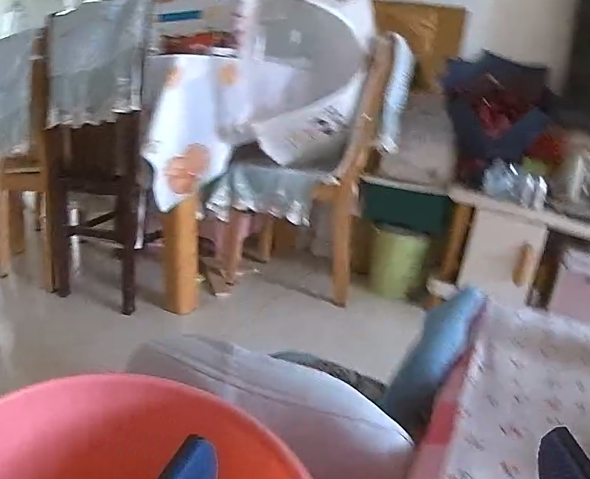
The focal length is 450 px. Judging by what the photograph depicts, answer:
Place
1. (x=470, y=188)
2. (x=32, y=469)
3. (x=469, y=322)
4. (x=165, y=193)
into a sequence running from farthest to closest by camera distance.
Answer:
(x=470, y=188) > (x=165, y=193) > (x=469, y=322) > (x=32, y=469)

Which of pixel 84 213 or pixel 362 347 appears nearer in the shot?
pixel 362 347

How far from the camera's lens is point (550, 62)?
138.9 centimetres

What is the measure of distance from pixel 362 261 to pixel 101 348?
3.297 feet

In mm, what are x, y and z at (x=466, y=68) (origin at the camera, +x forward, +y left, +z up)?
(1438, -577, 634)

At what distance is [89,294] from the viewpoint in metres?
1.479

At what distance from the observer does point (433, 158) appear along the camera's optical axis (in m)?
1.519

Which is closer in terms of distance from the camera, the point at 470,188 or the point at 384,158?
the point at 470,188

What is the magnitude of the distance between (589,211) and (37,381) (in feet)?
5.656

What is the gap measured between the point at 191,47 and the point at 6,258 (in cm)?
112.8

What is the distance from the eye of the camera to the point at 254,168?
143.0 centimetres

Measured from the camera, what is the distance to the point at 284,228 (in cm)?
197.1

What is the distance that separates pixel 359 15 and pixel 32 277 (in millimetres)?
1501

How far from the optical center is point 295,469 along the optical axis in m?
0.173

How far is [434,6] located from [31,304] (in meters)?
1.831

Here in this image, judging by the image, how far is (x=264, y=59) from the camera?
1268mm

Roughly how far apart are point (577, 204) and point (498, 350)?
44.75 inches

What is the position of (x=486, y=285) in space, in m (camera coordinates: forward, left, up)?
(1.387, -0.633, -0.144)

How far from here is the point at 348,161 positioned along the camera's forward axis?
1358 mm

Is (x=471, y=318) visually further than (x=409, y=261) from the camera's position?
No

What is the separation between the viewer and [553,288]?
50.38 inches

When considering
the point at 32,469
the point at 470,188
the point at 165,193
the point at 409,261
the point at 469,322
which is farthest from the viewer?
the point at 409,261

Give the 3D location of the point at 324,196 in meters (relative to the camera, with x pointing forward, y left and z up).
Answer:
(1.411, -0.090, 0.135)
